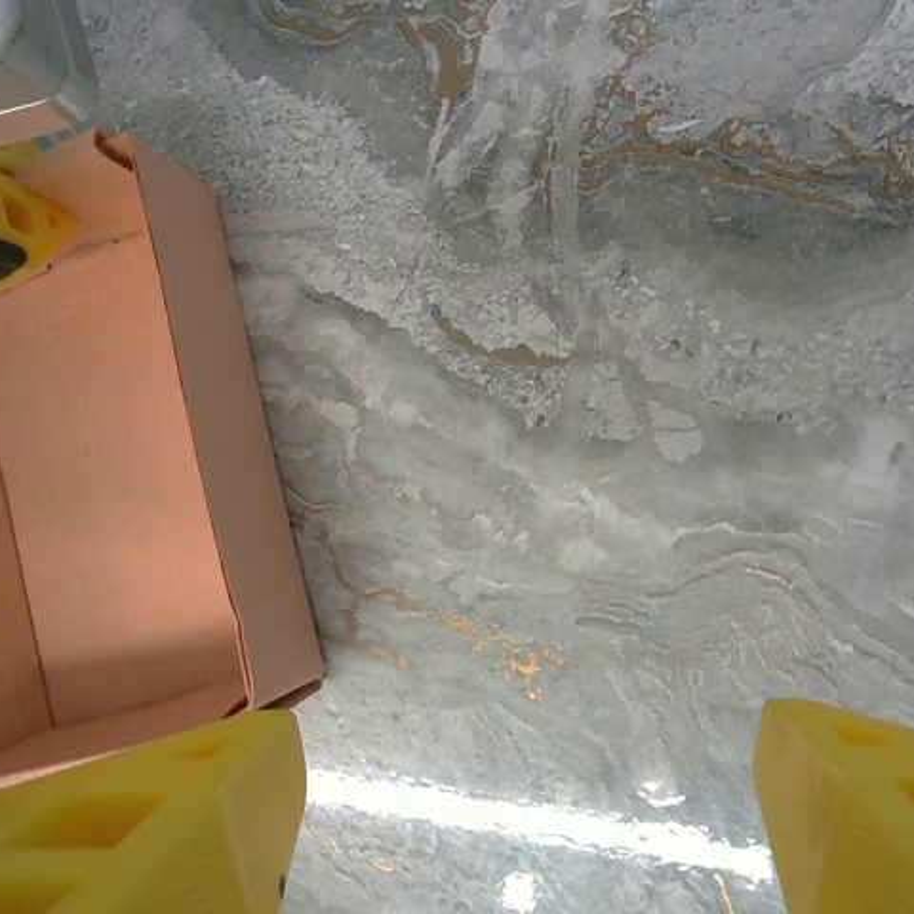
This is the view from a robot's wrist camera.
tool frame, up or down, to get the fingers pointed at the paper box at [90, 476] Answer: down
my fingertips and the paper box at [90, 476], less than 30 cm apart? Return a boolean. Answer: true
